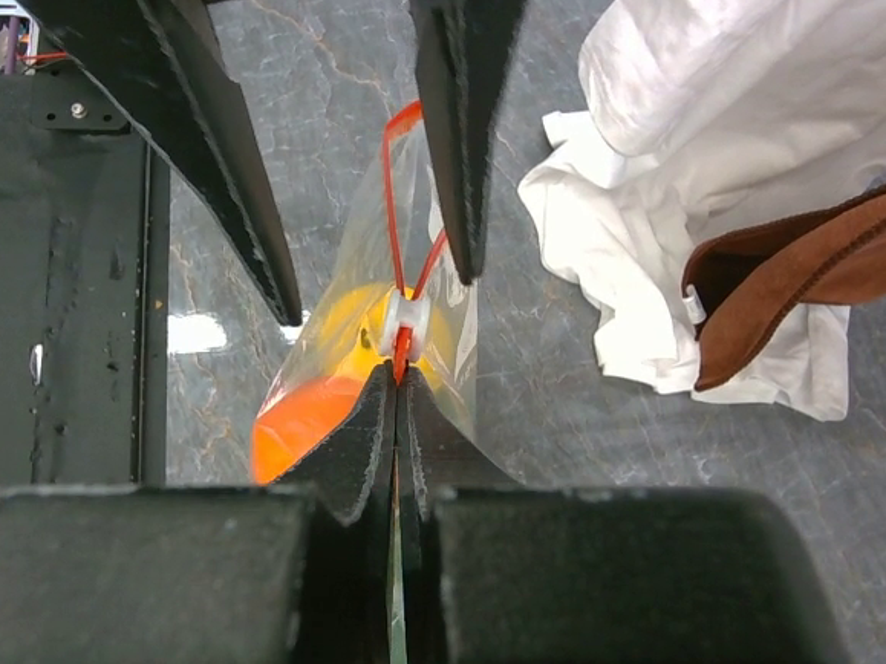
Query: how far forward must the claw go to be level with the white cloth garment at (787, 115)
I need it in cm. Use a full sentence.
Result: To be level with the white cloth garment at (787, 115), the gripper must still advance 31.1 cm.
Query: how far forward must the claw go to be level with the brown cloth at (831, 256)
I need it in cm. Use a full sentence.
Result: To be level with the brown cloth at (831, 256), the gripper must still advance 13.1 cm.
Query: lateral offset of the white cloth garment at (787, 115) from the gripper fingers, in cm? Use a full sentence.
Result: Taken left-right from the claw, the white cloth garment at (787, 115) is located 28.9 cm to the right.
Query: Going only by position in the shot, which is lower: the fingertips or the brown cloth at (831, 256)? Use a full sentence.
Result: The fingertips are lower in the shot.
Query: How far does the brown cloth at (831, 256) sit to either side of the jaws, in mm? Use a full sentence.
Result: The arm's lateral step to align the jaws with the brown cloth at (831, 256) is 219 mm to the right.
